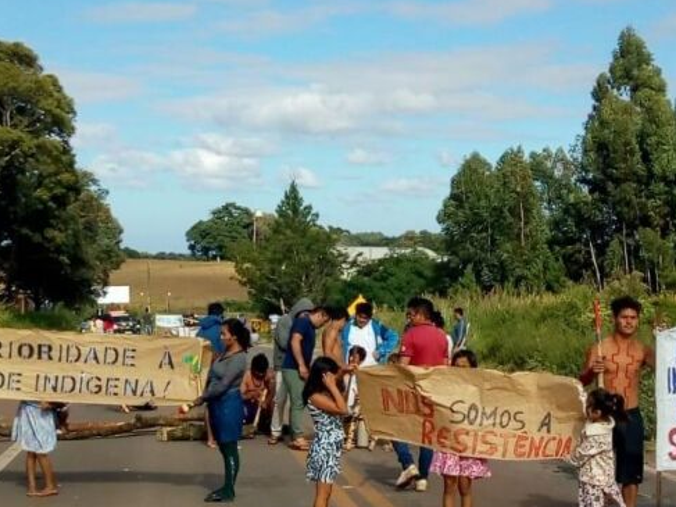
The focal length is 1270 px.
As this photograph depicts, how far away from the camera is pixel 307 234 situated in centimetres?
7704

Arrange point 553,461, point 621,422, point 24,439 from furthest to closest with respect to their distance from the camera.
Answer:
point 553,461 > point 24,439 > point 621,422

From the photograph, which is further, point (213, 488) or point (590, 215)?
point (590, 215)

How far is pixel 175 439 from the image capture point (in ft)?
57.2

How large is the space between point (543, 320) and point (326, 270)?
44.3m

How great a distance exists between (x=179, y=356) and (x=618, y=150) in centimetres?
4267

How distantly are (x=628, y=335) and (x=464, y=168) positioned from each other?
2111 inches

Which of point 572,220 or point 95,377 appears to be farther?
point 572,220

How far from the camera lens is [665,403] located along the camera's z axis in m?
10.0

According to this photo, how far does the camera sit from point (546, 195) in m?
70.4

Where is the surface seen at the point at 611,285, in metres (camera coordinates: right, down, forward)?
(7.81, 0.91, 36.31)

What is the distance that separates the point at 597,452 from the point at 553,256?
4992 cm

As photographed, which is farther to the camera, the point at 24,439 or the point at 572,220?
the point at 572,220

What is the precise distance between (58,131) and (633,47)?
26.7 meters

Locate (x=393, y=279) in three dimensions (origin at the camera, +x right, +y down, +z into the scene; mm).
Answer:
(3038, 1446, 69404)

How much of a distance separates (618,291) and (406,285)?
34700 mm

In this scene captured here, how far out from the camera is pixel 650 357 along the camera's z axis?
10.2m

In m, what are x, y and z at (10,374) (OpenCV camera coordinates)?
(-3.21, 1.18, 12.36)

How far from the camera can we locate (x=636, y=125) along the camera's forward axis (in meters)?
53.7

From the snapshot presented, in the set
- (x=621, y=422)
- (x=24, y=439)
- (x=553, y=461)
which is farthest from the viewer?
(x=553, y=461)

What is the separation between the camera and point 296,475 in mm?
13697

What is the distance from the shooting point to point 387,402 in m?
10.2

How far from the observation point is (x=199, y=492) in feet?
40.6
